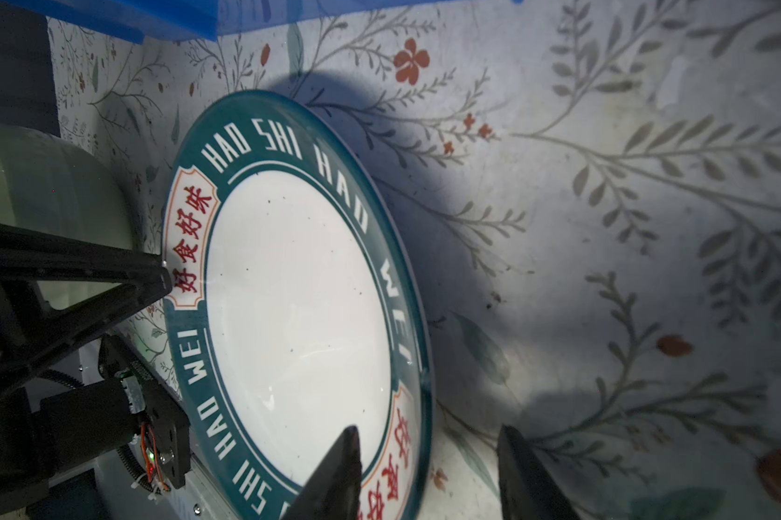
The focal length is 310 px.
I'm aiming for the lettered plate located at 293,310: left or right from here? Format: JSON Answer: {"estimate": "left"}
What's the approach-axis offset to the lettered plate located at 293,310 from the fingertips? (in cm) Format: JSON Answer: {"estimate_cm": 6.5}
